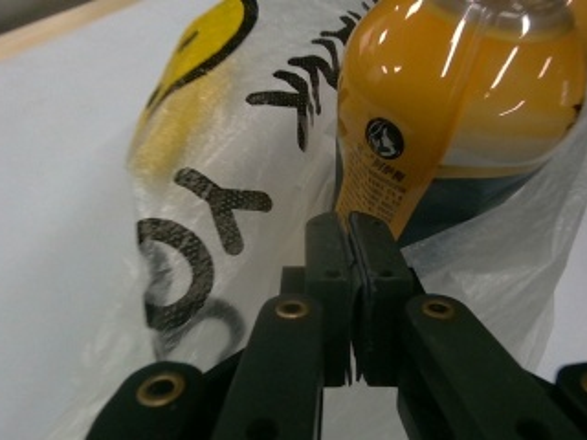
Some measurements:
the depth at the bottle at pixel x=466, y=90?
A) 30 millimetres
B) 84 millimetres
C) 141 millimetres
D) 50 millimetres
B
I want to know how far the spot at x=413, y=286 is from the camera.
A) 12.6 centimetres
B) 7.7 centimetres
B
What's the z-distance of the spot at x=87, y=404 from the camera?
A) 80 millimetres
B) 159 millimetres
B
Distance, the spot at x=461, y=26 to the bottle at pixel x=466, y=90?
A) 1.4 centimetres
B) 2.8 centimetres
A
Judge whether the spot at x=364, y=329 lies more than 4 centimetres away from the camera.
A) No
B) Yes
B
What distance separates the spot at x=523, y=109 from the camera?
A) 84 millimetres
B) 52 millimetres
A
